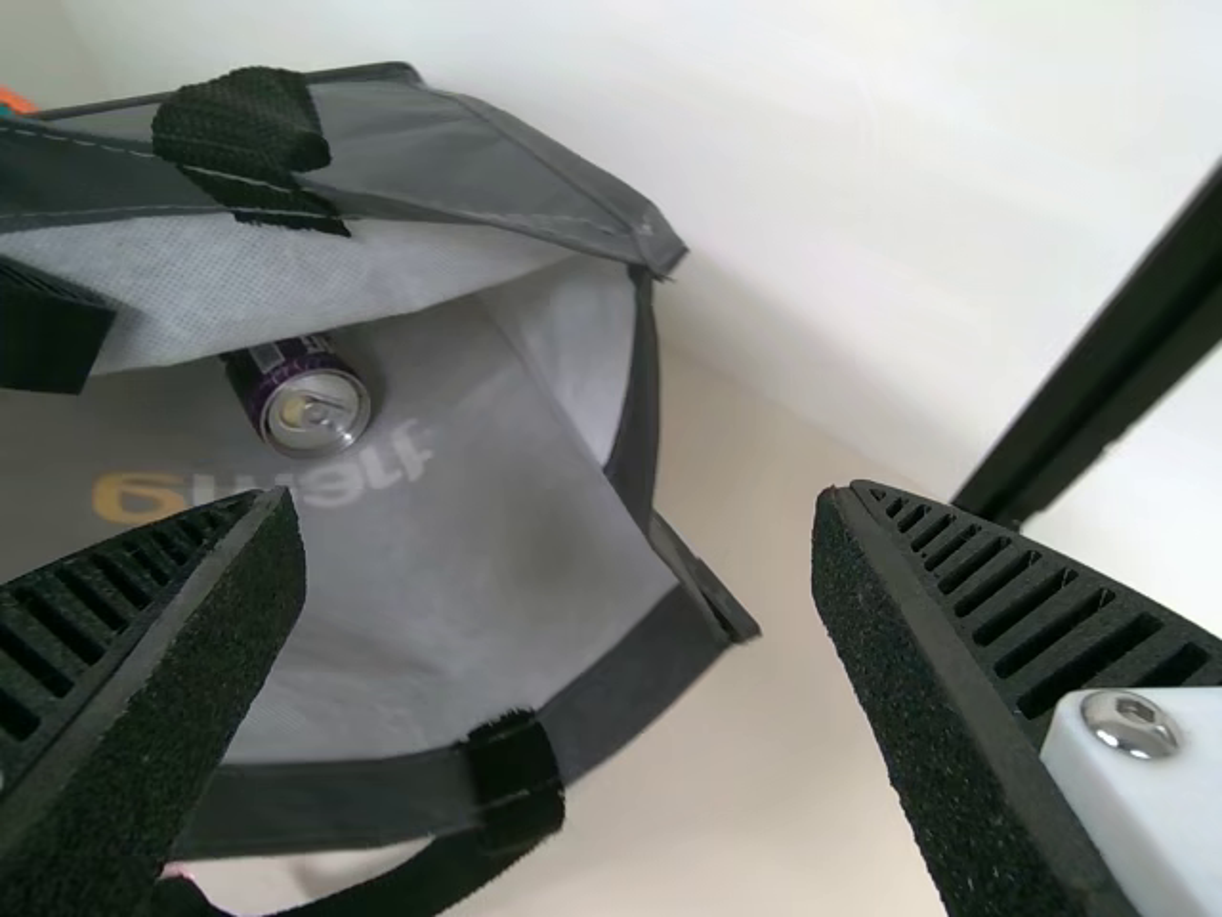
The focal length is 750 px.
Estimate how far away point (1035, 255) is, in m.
0.313
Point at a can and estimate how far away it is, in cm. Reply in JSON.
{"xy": [308, 405], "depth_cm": 37.0}
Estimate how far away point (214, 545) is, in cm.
9.6
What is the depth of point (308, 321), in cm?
19.9
